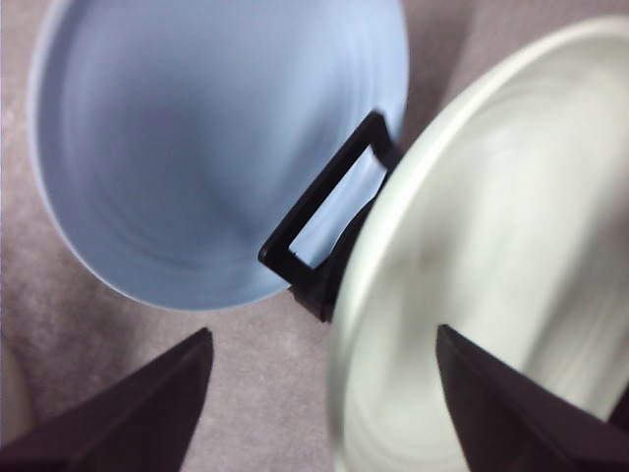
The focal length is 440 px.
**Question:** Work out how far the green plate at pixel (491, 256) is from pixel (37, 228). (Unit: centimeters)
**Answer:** It's about 36.7 centimeters.

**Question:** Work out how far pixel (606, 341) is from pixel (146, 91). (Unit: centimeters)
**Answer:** It's about 23.8 centimeters.

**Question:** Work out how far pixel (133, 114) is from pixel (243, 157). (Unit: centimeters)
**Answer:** It's about 6.5 centimeters.

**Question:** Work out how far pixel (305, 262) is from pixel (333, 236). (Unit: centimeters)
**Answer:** It's about 2.7 centimeters.

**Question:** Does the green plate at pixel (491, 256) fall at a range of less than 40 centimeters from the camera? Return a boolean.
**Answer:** True

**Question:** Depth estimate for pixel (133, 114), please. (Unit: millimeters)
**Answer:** Pixel (133, 114) sits about 191 millimeters away.

